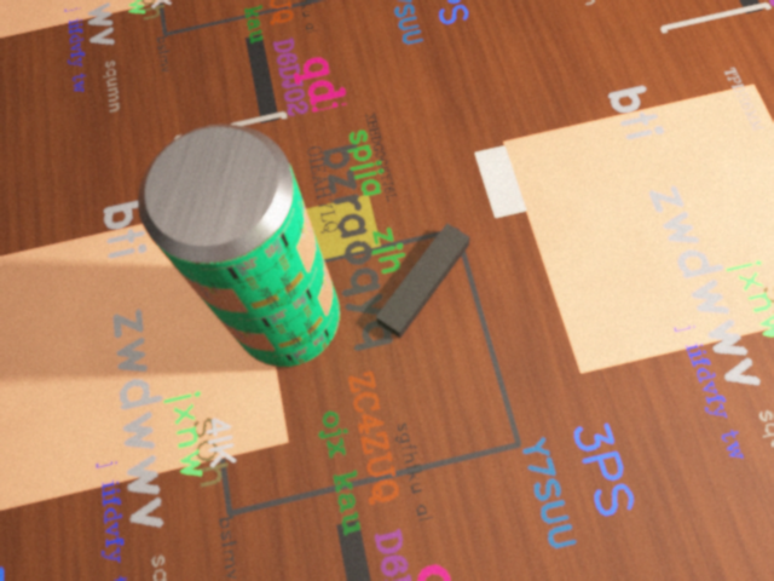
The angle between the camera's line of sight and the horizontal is 68°.
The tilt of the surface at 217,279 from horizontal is 90°.
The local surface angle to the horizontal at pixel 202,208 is 0°.
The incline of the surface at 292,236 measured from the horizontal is 90°.
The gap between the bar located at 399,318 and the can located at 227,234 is 1.9 centimetres.
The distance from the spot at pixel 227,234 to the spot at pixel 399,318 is 13.4 centimetres.
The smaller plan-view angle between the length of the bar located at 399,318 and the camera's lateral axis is 54°.
